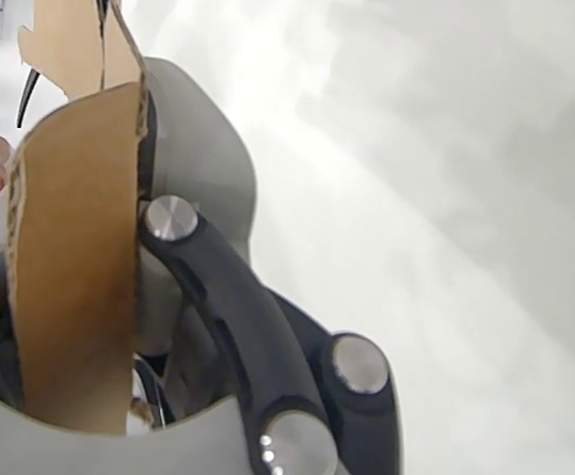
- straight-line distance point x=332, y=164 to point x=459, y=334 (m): 0.111
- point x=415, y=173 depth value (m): 0.275
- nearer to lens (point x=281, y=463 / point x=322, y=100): point x=281, y=463
